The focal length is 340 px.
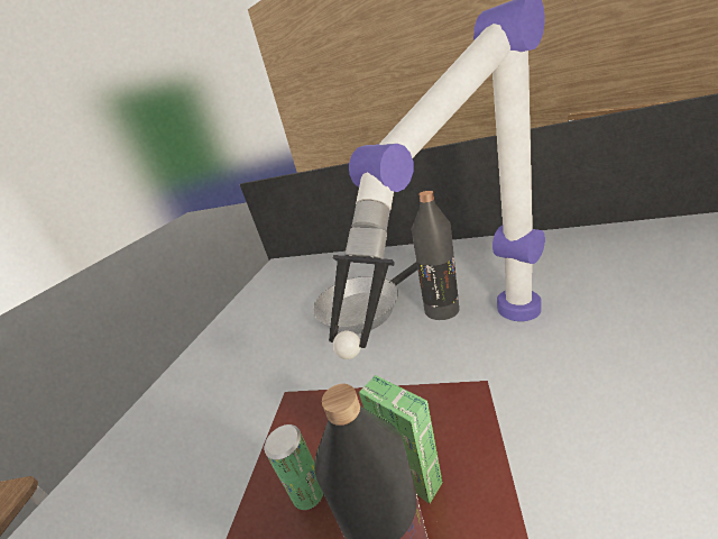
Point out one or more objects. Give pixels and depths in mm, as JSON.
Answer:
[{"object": "bottle", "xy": [435, 259], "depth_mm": 756}, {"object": "can", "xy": [294, 466], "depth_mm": 465}, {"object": "pan", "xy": [359, 302], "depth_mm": 978}, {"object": "box", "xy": [411, 428], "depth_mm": 409}]

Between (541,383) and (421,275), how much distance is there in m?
0.33

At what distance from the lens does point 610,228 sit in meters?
1.04

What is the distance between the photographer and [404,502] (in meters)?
0.31

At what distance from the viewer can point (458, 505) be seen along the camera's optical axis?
0.47 metres

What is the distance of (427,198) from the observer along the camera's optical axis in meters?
0.72

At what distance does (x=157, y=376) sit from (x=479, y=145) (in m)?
2.09

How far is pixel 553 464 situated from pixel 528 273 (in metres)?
0.37

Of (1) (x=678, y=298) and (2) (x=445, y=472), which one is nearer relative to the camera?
(2) (x=445, y=472)

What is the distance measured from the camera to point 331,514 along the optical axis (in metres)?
0.50

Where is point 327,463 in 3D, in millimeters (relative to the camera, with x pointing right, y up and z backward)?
(-28, -169, -295)

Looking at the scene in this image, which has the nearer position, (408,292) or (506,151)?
(506,151)

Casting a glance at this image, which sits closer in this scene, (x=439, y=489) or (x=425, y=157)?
(x=439, y=489)

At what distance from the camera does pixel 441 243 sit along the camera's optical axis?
0.74m

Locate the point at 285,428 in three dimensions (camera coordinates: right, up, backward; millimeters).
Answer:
(-106, -230, -489)

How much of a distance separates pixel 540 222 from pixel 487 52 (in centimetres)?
74.4

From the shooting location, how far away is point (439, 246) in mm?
740

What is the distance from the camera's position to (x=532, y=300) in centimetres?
76.9
